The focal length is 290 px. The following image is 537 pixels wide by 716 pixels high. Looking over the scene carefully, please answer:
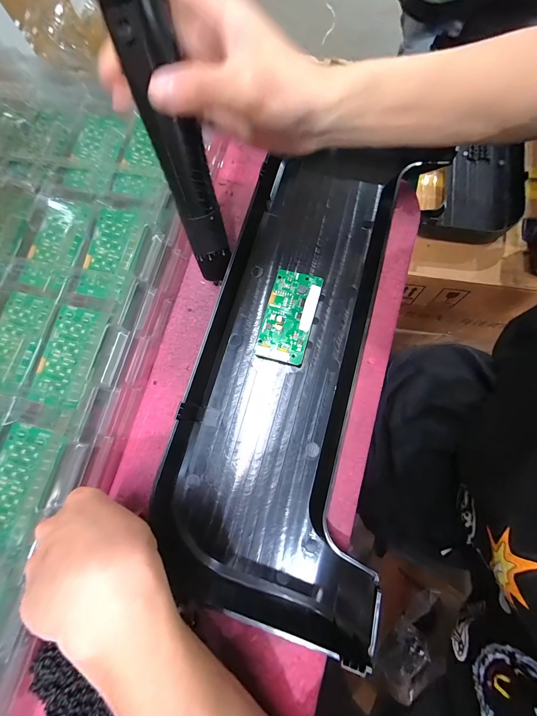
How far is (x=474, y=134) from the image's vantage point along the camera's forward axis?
0.769 ft

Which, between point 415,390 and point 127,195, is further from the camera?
point 415,390

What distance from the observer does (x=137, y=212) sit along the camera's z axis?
306mm

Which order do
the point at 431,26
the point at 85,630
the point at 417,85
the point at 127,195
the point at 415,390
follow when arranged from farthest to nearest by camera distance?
the point at 431,26 > the point at 415,390 > the point at 127,195 > the point at 417,85 > the point at 85,630

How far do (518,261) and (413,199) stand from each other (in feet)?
1.286

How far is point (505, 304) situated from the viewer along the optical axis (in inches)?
23.41

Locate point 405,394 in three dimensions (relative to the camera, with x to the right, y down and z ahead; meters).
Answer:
(0.200, 0.052, 0.418)

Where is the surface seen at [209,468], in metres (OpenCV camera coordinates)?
(-0.054, 0.103, 0.268)

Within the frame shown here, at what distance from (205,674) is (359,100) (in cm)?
37.4

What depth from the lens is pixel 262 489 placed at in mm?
259

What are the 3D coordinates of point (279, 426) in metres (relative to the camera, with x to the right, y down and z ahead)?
(0.011, 0.064, 0.272)

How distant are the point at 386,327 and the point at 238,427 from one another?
0.176 meters

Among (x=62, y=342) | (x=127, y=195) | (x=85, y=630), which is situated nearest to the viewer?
(x=85, y=630)

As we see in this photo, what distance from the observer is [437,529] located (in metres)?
0.385

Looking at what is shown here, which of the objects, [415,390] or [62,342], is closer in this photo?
[62,342]

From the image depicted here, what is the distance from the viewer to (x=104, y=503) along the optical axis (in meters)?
0.198

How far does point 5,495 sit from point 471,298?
2.535 feet

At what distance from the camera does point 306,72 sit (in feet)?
0.596

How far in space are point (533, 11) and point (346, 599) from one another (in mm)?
1316

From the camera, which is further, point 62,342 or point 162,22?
point 62,342

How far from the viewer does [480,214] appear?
0.583m

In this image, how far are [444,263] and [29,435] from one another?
0.680 meters

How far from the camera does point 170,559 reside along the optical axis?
237mm
